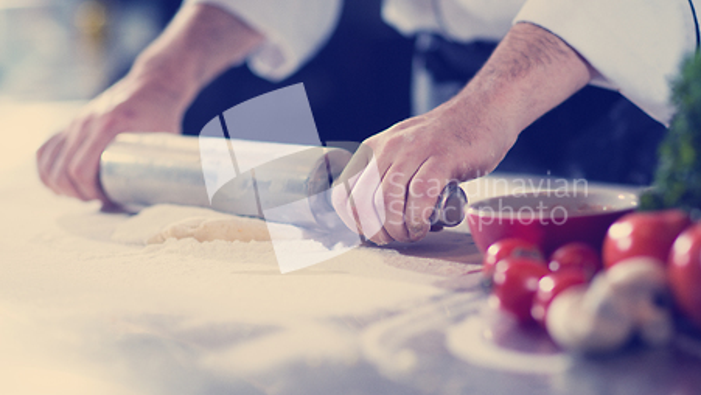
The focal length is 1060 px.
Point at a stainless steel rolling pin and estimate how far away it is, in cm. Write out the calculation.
Pixel: (233, 181)
Edge pixels: (100, 162), (463, 202)
Size in the image = √((463 − 100)² + (202 − 162)²) = 365 px
Actual size ≈ 36.1 cm
Depth = focal length × actual size / size in the image = 1060 × 36.1 / 365 = 104.8 cm
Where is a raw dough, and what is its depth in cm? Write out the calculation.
Pixel: (188, 226)
Edge pixels: (120, 226), (268, 229)
Size in the image = √((268 − 120)² + (229 − 226)²) = 148 px
Actual size ≈ 14.2 cm
Depth = focal length × actual size / size in the image = 1060 × 14.2 / 148 = 101.7 cm
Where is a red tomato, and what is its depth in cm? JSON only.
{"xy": [695, 283], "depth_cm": 66.3}
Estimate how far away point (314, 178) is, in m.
0.985
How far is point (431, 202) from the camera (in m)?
0.915
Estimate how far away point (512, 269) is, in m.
0.741
